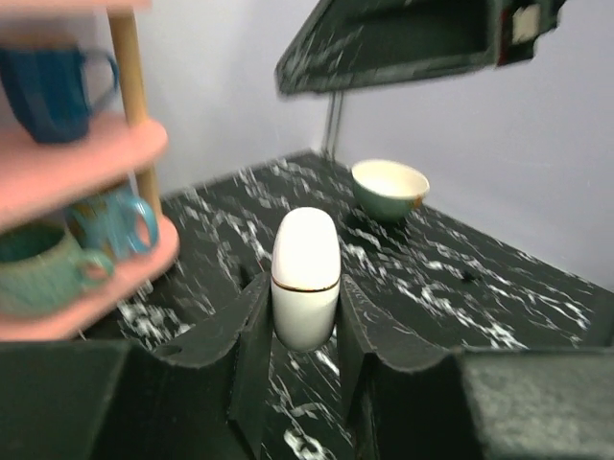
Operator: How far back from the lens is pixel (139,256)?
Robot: 53.4 cm
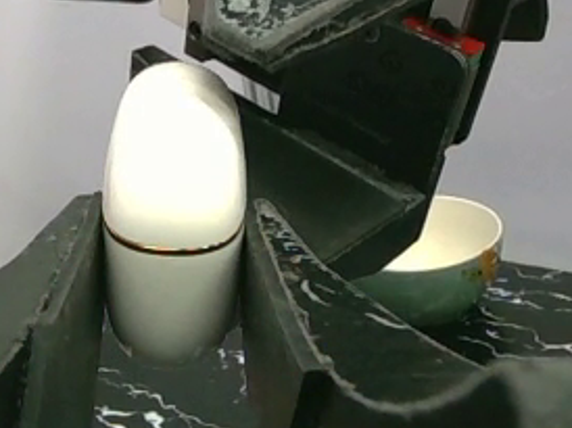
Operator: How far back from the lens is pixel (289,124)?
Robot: 21.9 cm
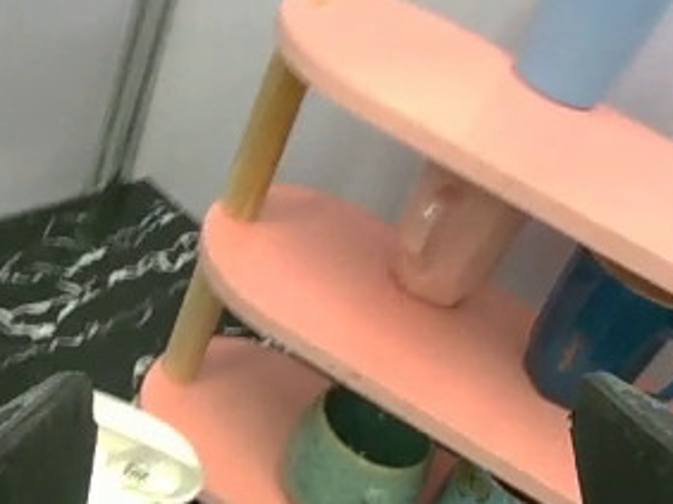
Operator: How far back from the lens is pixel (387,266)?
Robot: 69.3 cm
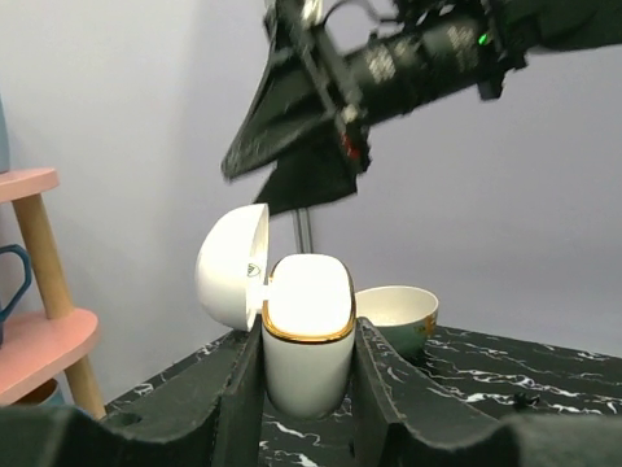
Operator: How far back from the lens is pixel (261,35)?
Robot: 94.2 cm
